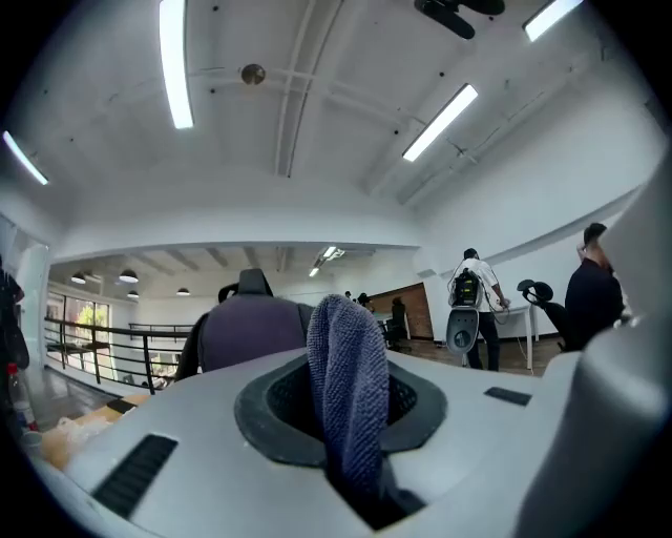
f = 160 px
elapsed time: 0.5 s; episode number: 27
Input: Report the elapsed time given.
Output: 0.5 s
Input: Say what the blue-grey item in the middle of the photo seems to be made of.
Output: It seems to be made of soft, textured woven fabric.
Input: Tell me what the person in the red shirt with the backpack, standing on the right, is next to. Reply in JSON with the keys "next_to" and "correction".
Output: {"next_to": "a white table", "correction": "The standing person with the backpack is wearing a white shirt, not a red one."}
Input: distance from camera to the folded blue-grey cloth at x=349, y=389, in meters? Answer in a sentence.
Output: In this image, the depth of the folded blue-grey cloth at x=349, y=389 is roughly 0.06 meters.
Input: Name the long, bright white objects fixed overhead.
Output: Strip lights
